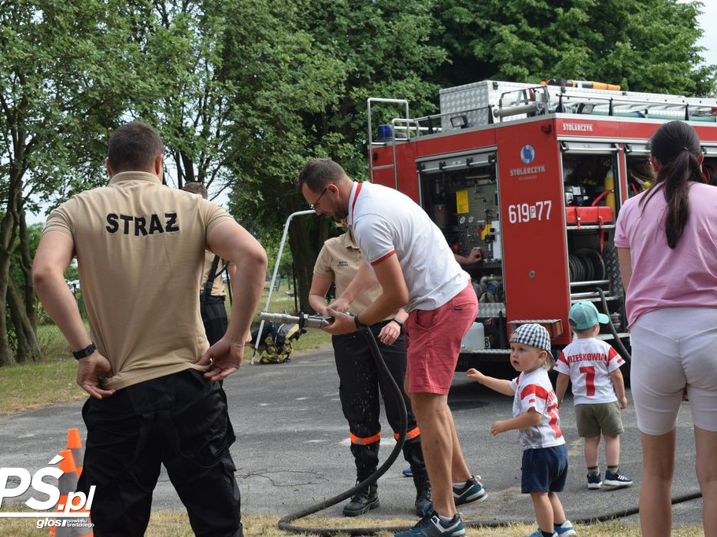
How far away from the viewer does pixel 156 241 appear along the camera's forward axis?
11.6ft

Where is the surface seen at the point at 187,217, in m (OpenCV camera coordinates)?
(-0.64, -0.19, 3.57)

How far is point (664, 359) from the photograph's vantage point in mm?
3820

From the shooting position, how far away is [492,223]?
1044 centimetres

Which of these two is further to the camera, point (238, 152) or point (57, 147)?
point (238, 152)

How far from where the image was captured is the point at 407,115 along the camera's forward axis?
1136 cm

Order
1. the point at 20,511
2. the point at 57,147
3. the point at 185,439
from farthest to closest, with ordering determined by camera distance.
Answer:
the point at 57,147 → the point at 20,511 → the point at 185,439

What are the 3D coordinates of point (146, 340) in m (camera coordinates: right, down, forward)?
(-0.79, 0.27, 3.53)

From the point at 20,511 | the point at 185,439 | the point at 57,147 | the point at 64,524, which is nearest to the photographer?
the point at 185,439

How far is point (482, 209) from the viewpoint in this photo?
1054 cm

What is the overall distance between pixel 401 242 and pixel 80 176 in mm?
13185

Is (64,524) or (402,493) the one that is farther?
(402,493)

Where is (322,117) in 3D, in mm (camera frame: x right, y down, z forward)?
(-971, -4049, 25565)

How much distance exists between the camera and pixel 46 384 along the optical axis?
545 inches

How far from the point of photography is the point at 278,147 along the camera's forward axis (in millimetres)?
22658

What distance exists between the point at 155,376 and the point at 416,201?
24.3 ft

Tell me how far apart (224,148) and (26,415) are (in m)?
12.4

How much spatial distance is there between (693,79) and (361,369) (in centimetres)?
2643

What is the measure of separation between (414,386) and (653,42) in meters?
24.9

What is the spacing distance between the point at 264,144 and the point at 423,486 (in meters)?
17.6

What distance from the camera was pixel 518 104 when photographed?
1063cm

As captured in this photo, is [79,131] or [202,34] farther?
[202,34]

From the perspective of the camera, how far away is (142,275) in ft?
11.5
